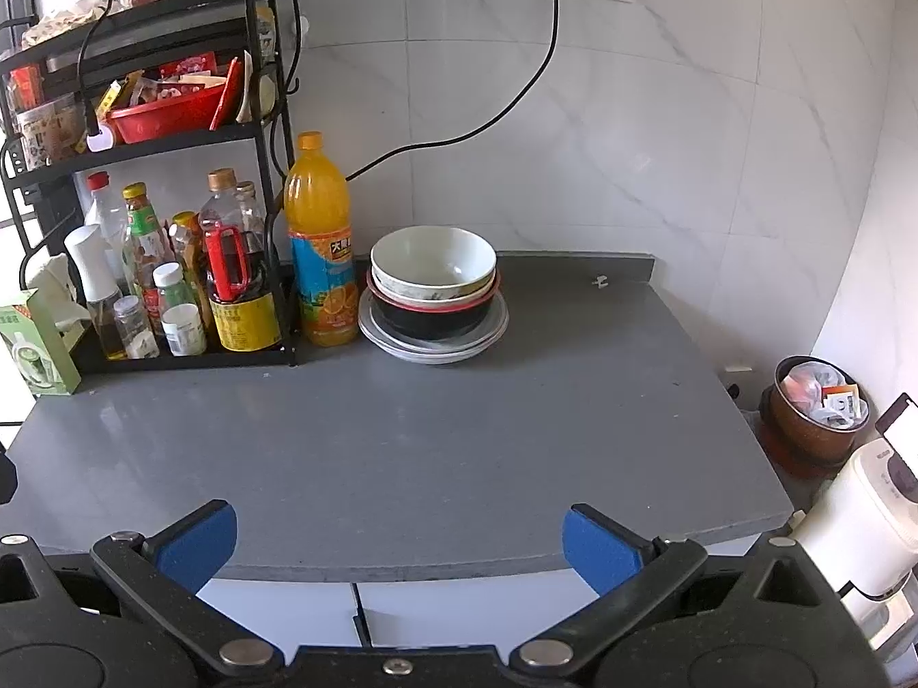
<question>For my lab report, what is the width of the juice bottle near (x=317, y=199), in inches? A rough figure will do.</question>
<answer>3 inches</answer>
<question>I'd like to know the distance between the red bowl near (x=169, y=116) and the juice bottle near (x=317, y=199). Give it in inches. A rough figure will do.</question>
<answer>9 inches</answer>
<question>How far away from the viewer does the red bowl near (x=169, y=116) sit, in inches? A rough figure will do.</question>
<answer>20 inches</answer>
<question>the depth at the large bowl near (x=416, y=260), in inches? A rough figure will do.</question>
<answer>27 inches</answer>
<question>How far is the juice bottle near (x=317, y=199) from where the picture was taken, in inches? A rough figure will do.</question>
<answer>23 inches</answer>
